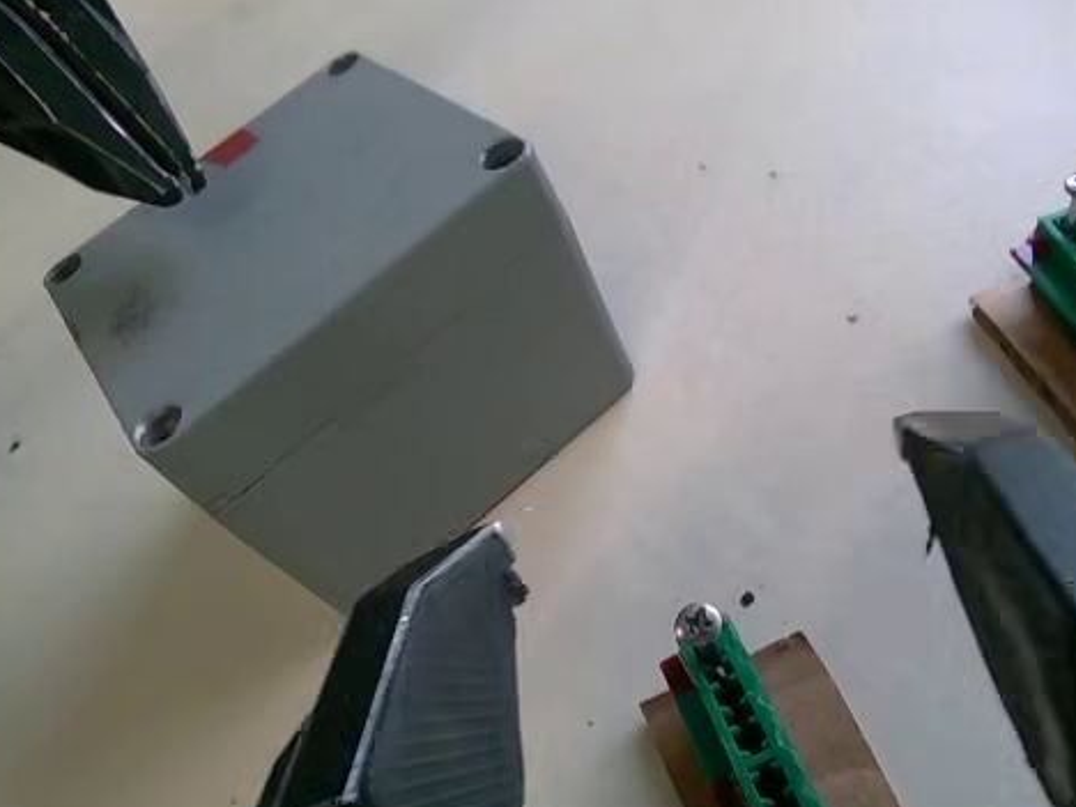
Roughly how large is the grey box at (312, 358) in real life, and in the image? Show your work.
Real size ≈ 7.1 cm
Endpoints: (161, 470), (548, 185)
Size in the image = √((548 - 161)² + (470 - 185)²) = 481 px
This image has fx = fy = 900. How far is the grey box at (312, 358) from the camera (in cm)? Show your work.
Distance from the camera = focal length × real size / size in the image = 900 × 7.1 / 481 = 13.3 cm
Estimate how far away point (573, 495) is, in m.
0.164
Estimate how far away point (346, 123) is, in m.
0.163
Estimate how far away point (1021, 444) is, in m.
0.082
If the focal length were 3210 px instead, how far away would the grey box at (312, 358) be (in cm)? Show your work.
Distance from the camera = focal length × real size / size in the image = 3210 × 7.1 / 481 = 47.4 cm
